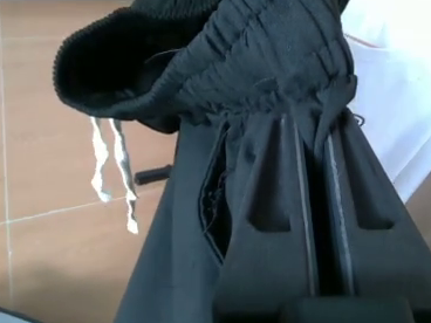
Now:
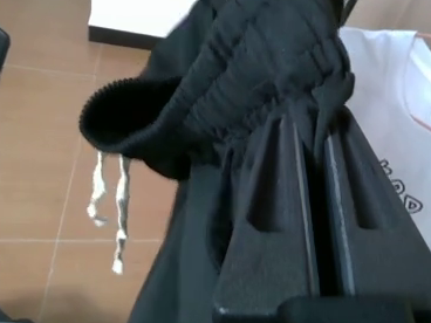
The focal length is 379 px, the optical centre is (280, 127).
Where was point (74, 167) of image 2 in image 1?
[5, 144]
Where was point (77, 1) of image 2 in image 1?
out of view
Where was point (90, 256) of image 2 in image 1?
[48, 230]
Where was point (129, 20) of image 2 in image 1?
out of view
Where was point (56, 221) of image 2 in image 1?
[1, 203]
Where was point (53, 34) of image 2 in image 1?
out of view
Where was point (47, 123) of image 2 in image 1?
out of view
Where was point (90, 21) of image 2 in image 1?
out of view
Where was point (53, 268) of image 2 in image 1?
[11, 250]
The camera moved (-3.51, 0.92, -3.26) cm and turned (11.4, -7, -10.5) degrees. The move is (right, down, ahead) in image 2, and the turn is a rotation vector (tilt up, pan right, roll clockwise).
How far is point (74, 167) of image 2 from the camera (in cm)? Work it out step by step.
Match in image 1: (5, 144)
Lens distortion: too large to triangulate
Depth: about 134.2 cm
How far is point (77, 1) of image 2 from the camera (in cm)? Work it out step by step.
Match in image 1: out of view, so can't triangulate
Depth: about 200.0 cm
